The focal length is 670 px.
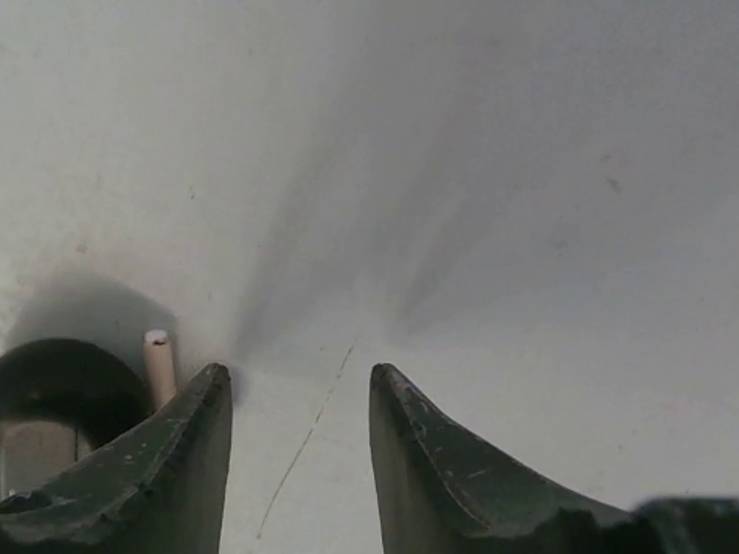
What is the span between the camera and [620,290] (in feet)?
0.544

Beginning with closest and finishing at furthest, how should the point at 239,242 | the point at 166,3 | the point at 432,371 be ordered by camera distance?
1. the point at 166,3
2. the point at 239,242
3. the point at 432,371

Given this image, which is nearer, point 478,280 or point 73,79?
point 73,79

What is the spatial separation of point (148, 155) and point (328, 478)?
0.094 metres

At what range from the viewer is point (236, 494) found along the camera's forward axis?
17.1cm

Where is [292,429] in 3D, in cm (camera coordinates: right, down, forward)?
(-2.0, 3.8, 16.6)

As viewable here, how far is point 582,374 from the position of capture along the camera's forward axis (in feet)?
0.571

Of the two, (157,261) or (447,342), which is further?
(447,342)

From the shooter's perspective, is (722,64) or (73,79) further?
(722,64)

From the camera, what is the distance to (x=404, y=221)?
0.489ft

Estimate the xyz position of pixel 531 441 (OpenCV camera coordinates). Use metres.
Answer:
(0.042, 0.044, 0.180)

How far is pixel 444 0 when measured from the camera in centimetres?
13.2

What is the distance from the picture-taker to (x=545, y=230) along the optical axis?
0.511 ft

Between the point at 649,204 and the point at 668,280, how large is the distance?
0.069 ft

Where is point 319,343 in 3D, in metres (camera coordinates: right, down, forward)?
(-0.012, 0.016, 0.157)

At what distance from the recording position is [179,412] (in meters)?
0.108

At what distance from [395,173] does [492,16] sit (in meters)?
0.036

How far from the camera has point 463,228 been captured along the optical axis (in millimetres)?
152

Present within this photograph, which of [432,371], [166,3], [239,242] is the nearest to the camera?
[166,3]

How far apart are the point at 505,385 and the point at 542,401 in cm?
1.2

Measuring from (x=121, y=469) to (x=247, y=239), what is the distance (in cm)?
6.9

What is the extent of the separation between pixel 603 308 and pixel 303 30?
0.096 metres

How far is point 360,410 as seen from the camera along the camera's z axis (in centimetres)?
16.7
